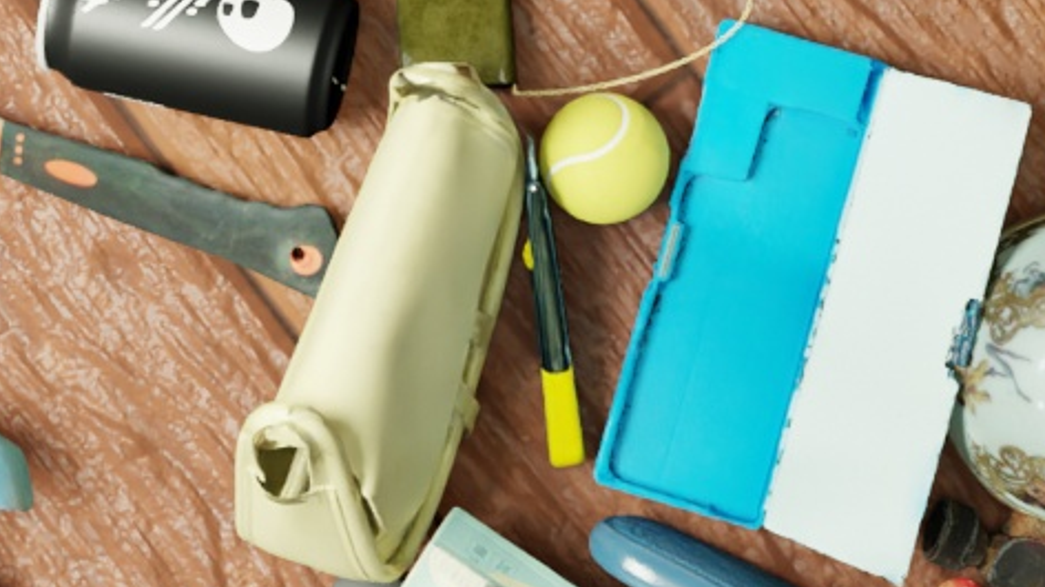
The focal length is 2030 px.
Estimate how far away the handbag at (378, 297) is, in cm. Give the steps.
Edges: (489, 90), (299, 565)
Real span across the view ≈ 24.4 cm
Span in the image = √((489 − 299)² + (565 − 90)²) = 512 px
Distance from the camera = focal length × real span / span in the image = 2030 × 24.4 / 512 = 96.7 cm
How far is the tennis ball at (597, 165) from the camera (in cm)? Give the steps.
Edges: (605, 91), (605, 225)
Real span across the view ≈ 6.7 cm
Span in the image = 225 − 91 = 134 px
Distance from the camera = focal length × real span / span in the image = 2030 × 6.7 / 134 = 101.5 cm
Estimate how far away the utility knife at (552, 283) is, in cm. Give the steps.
Edges: (531, 142), (568, 466)
Real span across the view ≈ 16.3 cm
Span in the image = √((568 − 531)² + (466 − 142)²) = 326 px
Distance from the camera = focal length × real span / span in the image = 2030 × 16.3 / 326 = 101.5 cm
